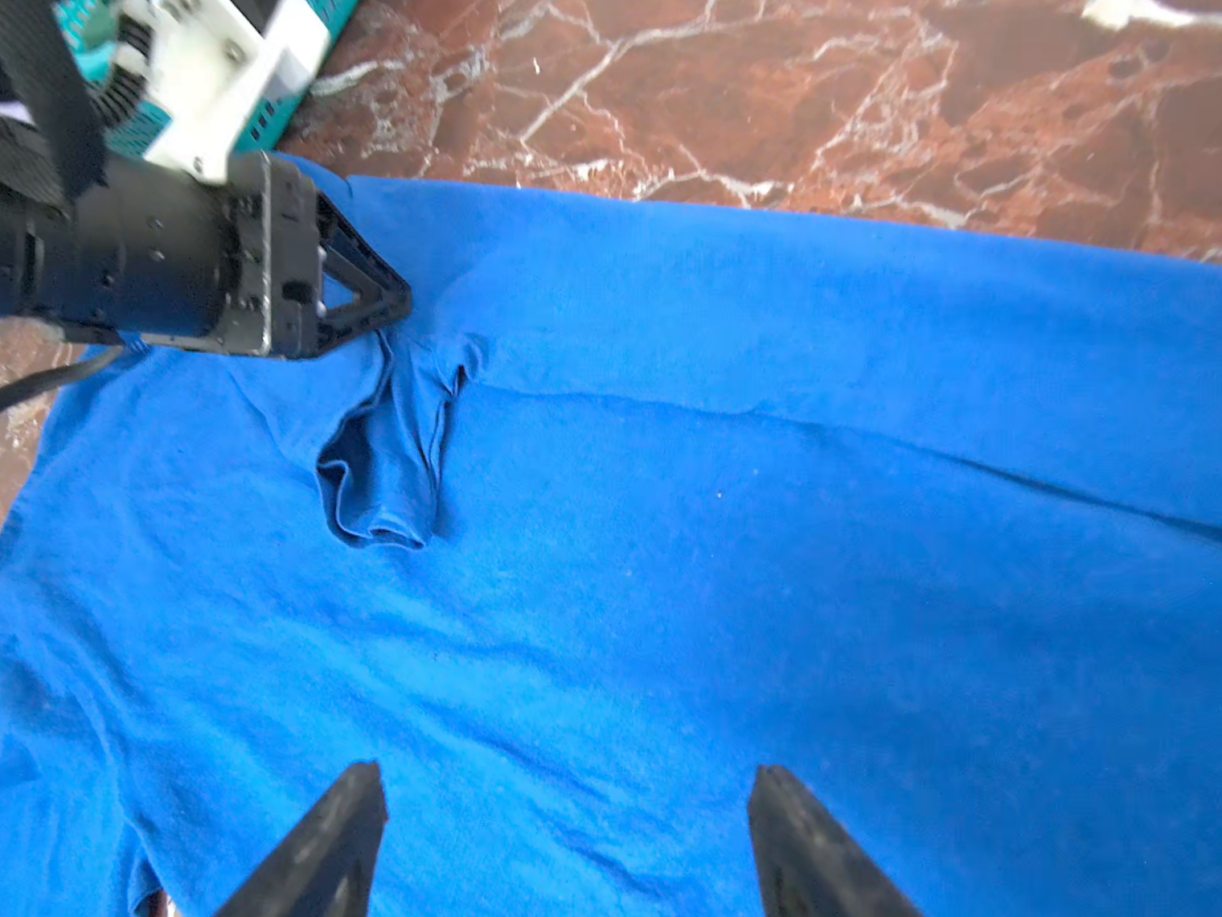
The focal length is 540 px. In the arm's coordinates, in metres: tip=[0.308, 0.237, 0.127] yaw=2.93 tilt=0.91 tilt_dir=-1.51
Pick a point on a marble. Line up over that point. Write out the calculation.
Marble: pixel (1150, 124)
Going straight down, the gripper lands at: (656, 754)
Error right in the picture ≈ 0.208 m
Error up in the picture ≈ 0.211 m
Picture right, in the arm's axes = (cos(yaw), sin(yaw)) = (cos(2.93), sin(2.93)) = (-0.978, 0.210)
Picture up, in the arm's axes = (-sin(yaw), cos(yaw)) = (-0.210, -0.978)
Move = error right × picture right + error up × picture up = 0.208 × (-0.978, 0.210) + 0.211 × (-0.210, -0.978) = (-0.248, -0.163) m
Goal = tip + move = (0.308, 0.237) + (-0.248, -0.163) = (0.060, 0.074) m
Distance to move = √((-0.248)² + (-0.163)²) = 0.297 m
Lined up already (within 0.02 m)? 0.297 ≥ 0.02, so no
